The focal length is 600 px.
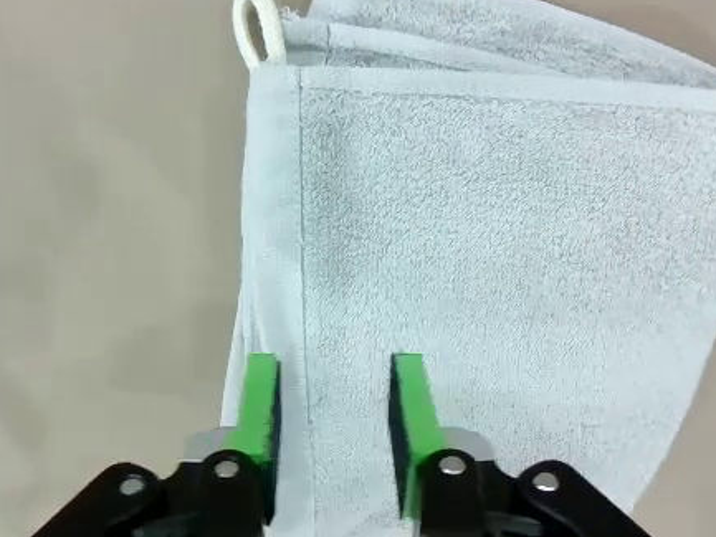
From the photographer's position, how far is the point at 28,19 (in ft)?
0.604

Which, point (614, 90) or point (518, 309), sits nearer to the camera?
point (614, 90)

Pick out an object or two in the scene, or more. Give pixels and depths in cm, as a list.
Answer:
- cream towel [515,255]: 19.3 cm

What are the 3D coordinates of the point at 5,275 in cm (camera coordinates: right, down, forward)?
(-15.1, 0.5, 22.8)

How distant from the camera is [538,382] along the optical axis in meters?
0.209

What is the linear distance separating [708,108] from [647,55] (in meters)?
0.029

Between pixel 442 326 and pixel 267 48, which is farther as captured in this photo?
pixel 442 326

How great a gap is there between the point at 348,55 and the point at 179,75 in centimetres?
5.8

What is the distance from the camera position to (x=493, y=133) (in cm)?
18.4

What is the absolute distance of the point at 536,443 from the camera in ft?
0.720

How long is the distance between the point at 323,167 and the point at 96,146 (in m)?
0.087

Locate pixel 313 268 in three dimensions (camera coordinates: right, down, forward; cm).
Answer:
(-1.5, 0.0, 19.9)

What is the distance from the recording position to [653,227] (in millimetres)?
195

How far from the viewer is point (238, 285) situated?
21.9 cm

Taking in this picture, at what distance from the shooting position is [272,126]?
181mm

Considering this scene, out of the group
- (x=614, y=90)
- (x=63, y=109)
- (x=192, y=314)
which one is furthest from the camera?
(x=192, y=314)

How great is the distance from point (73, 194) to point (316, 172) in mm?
98

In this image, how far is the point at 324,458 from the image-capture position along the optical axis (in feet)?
0.724
